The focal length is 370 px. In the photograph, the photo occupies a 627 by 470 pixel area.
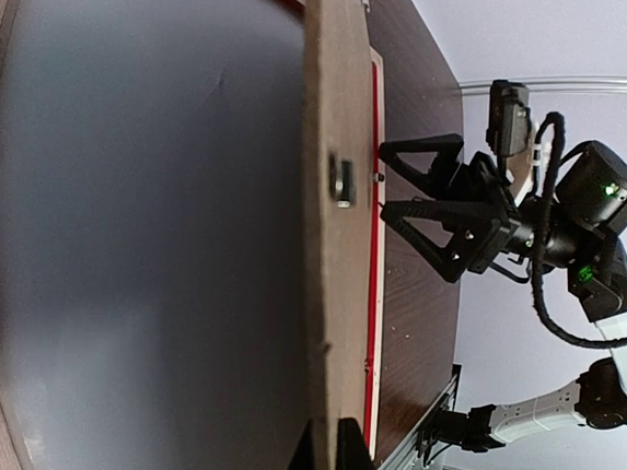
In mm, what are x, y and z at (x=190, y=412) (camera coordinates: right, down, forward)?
(-70, 100, 184)

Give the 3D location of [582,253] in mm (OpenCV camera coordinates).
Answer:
(247, 15, 276)

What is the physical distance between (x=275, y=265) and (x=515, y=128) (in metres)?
0.195

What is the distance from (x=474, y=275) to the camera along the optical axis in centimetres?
82.4

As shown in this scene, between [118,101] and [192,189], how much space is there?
0.061 metres

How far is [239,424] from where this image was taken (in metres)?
0.216

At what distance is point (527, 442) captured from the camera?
0.697m

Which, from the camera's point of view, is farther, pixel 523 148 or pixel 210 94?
pixel 523 148

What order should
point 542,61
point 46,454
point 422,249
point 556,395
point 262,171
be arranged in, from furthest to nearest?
point 542,61, point 556,395, point 422,249, point 262,171, point 46,454

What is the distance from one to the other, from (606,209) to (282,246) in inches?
10.49

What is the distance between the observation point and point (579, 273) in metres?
0.276

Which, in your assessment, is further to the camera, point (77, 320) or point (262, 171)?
point (262, 171)

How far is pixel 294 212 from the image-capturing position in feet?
0.865

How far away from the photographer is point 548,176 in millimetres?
239

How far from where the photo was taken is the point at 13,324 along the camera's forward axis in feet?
0.359

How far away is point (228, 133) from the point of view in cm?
20.7

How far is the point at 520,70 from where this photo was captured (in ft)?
2.370

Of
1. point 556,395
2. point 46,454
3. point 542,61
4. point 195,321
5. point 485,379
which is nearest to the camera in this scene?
point 46,454

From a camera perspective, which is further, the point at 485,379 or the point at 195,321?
the point at 485,379

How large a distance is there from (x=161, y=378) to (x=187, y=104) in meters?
0.144

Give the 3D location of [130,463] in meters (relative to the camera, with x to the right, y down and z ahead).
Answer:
(-0.095, 0.116, 0.148)

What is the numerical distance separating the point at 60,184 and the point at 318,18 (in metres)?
0.125

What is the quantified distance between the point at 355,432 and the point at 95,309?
0.407 ft
